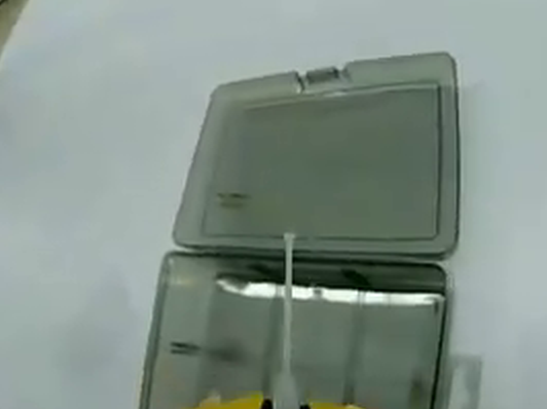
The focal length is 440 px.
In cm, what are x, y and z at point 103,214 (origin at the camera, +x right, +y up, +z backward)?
(-14.9, -0.9, -36.3)

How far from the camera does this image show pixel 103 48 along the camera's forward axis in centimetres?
46.4

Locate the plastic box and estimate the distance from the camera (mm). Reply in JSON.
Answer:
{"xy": [305, 344], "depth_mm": 237}

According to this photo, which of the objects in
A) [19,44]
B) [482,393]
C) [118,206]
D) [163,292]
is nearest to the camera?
[482,393]

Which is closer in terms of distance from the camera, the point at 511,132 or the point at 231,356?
the point at 511,132

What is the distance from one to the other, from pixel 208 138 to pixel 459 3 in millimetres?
197

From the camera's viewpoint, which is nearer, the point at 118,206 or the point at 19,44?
the point at 118,206

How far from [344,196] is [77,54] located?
0.441 metres

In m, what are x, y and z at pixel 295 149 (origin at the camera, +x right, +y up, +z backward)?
(0.013, 0.033, -0.255)

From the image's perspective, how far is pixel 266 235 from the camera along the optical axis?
240 millimetres

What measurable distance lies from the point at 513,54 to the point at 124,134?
32.7 cm

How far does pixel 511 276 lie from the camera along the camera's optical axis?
0.641 feet

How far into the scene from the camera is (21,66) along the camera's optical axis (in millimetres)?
603

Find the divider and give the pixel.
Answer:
(288, 303)

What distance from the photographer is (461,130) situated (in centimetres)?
23.2

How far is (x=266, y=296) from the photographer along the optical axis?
259mm

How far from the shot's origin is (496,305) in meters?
0.195

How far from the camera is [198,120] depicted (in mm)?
339

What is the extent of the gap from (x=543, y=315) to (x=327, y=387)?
12.1cm
